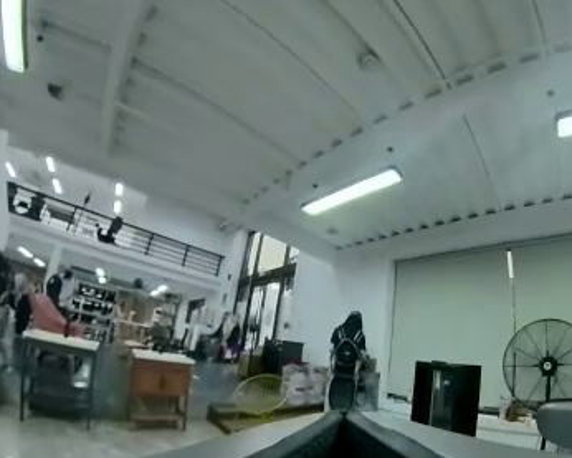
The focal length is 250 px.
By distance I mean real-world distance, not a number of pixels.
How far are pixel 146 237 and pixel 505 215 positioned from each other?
674.5 cm

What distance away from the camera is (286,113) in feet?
6.777

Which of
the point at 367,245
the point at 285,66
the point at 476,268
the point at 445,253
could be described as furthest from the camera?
the point at 367,245

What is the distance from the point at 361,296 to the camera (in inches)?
144.20

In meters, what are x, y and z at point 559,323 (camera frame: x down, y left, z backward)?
(0.618, -2.103, -1.119)

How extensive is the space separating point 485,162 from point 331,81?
5.026ft

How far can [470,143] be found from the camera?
175.9cm

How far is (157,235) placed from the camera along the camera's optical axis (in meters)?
5.612

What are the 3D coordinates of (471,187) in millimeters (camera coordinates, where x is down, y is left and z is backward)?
(-530, -1898, -2203)

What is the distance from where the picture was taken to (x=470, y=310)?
2426mm

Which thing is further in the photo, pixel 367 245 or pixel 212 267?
pixel 212 267

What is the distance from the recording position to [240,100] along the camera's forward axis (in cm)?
201.9

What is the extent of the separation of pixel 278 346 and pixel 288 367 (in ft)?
1.227

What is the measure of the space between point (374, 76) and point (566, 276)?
289.6 cm

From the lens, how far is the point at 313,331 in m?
4.086

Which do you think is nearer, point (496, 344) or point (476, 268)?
point (496, 344)

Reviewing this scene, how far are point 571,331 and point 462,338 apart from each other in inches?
57.78

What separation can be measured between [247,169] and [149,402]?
2687 millimetres

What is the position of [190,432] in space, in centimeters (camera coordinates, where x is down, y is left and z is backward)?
(195.6, 107.6, -198.6)

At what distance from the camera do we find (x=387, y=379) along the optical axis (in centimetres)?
283.3

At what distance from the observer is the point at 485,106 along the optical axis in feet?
4.709

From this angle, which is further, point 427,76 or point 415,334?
point 415,334

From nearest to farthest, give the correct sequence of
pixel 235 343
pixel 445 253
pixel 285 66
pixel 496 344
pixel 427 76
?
pixel 427 76, pixel 285 66, pixel 496 344, pixel 445 253, pixel 235 343
